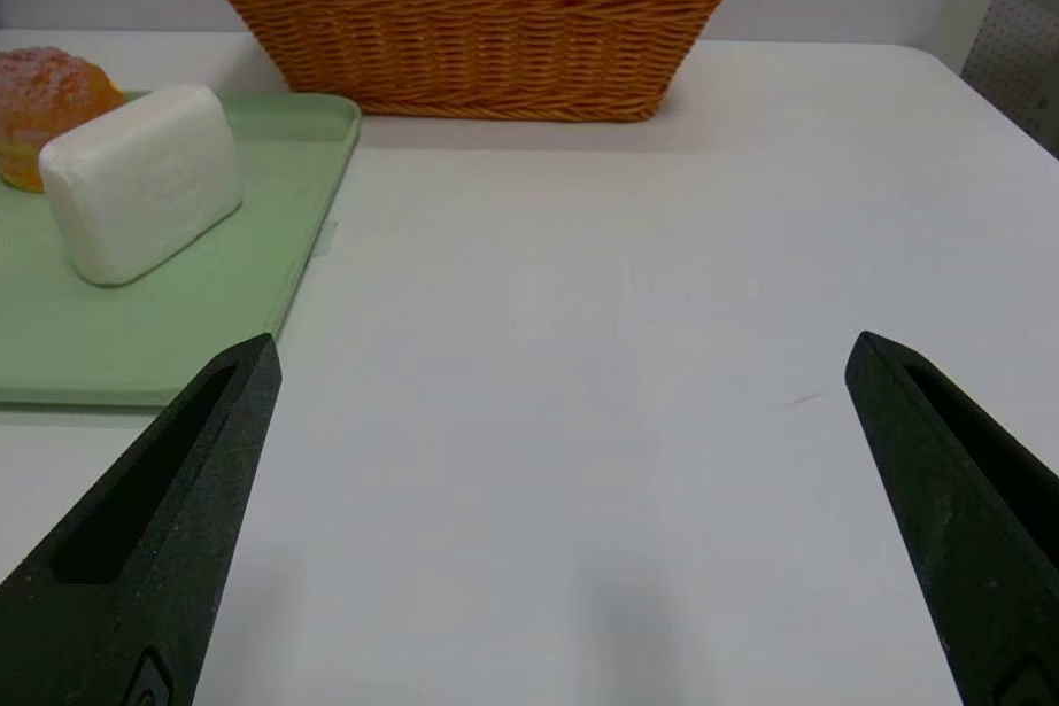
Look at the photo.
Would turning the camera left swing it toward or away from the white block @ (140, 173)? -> Toward
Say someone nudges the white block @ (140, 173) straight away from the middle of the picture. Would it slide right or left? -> Left
